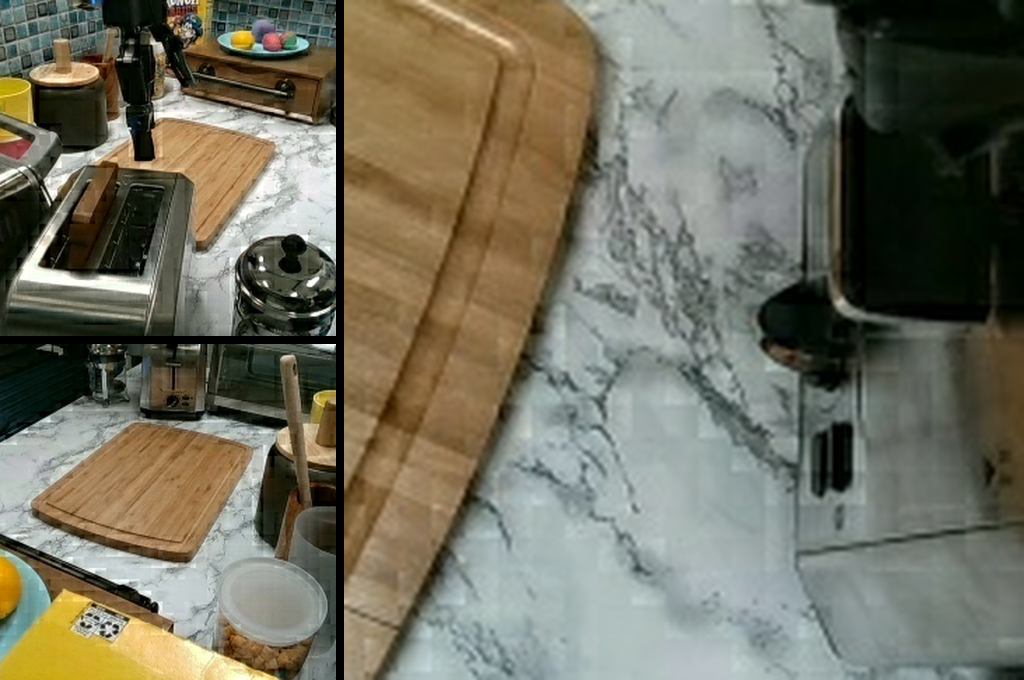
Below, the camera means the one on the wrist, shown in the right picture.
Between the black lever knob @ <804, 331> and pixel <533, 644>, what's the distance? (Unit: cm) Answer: About 11.3 centimeters, straight-line.
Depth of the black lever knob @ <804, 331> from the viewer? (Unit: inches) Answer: It's about 11.7 inches away.
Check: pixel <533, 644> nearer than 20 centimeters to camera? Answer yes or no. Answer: no
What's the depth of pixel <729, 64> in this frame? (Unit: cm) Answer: Approximately 38.0 centimeters.
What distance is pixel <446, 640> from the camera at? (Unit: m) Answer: I'd estimate 0.334 meters.
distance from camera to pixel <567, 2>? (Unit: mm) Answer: Somewhere near 373 millimeters.
